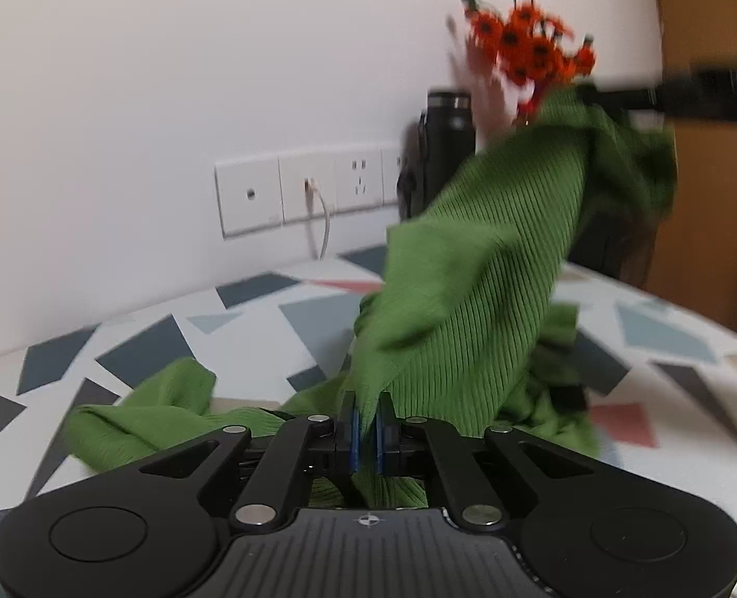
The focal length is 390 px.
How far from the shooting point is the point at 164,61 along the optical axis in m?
0.375

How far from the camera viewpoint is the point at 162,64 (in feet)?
1.227

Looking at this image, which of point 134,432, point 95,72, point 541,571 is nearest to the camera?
point 541,571

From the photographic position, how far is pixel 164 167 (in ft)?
1.390

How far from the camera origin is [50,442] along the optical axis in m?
0.223

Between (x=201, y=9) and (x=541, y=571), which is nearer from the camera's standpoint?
(x=541, y=571)

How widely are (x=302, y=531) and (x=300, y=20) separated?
0.607m

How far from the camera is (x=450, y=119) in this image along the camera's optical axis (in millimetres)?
563

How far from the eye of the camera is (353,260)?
0.580 m

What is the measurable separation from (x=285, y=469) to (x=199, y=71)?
0.512 metres

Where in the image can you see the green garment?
(470, 288)

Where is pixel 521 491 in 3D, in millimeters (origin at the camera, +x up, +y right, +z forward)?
(-39, 31, 67)

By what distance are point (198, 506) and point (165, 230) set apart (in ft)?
1.554

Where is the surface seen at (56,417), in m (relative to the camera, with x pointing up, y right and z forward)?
(-0.103, -0.279, 0.251)

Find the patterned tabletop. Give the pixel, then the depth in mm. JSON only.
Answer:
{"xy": [157, 334], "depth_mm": 385}

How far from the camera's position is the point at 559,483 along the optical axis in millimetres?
64

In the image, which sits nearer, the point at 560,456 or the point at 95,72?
the point at 560,456

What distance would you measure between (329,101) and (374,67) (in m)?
0.107

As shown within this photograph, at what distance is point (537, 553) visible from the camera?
46 mm
